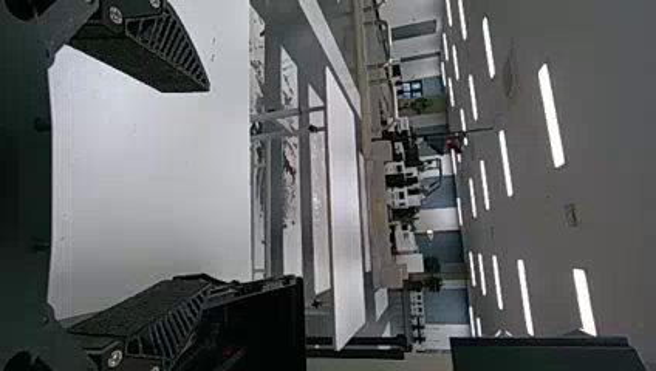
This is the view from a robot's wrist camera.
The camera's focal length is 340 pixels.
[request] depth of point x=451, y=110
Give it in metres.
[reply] About 9.10 m from the camera.
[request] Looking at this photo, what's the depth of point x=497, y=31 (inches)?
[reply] I'd estimate 229 in.
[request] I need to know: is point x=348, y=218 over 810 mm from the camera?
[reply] Yes.
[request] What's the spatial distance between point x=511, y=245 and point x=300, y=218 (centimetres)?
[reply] approx 482 cm
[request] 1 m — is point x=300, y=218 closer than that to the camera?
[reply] No.
